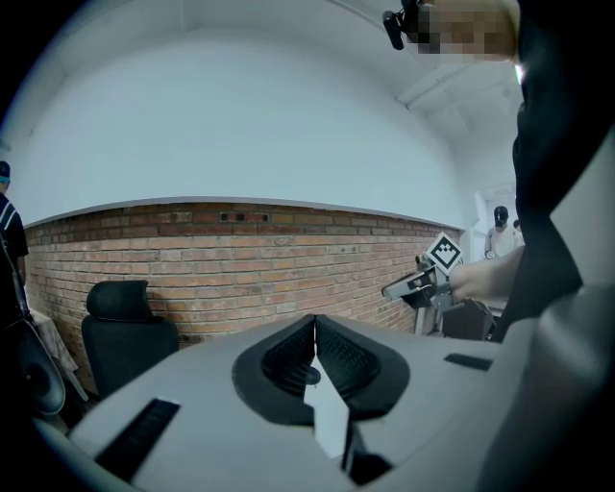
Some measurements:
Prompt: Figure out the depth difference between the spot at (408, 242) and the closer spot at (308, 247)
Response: Compared with the spot at (308, 247), the spot at (408, 242) is farther from the lens by 0.368 meters.

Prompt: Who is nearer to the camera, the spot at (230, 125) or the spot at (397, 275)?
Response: The spot at (230, 125) and the spot at (397, 275) differ in depth, and the closer of them is the spot at (230, 125).

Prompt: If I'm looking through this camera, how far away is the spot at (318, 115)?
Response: From where the picture was taken, the spot at (318, 115) is about 0.654 meters away.

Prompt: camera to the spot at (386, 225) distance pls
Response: Seen from the camera, the spot at (386, 225) lies at a depth of 1.026 meters.

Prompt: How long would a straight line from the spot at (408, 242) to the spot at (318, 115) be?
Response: The spot at (318, 115) lies at a distance from the spot at (408, 242) of about 1.202 meters.

